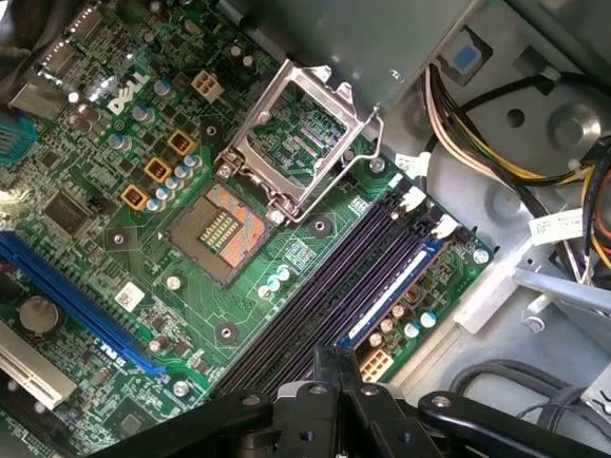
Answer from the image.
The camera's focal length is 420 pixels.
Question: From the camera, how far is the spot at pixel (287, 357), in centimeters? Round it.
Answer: 22 cm

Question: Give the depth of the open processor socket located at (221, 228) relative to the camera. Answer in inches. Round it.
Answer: 9 in

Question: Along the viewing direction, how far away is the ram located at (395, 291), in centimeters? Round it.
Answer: 19 cm

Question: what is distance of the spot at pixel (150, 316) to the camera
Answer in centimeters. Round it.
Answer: 22 cm

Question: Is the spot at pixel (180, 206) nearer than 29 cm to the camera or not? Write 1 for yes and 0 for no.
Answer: 1

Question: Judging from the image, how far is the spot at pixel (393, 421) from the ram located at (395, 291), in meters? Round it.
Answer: 0.10 m

